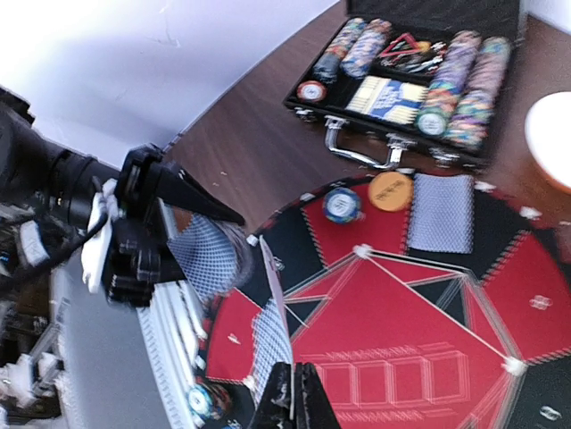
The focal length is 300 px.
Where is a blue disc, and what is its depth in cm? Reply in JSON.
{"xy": [342, 203], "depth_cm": 33.4}
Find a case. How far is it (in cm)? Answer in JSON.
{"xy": [431, 20], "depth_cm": 35.5}
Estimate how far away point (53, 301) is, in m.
0.691
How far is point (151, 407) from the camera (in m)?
0.379
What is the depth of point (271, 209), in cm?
41.2
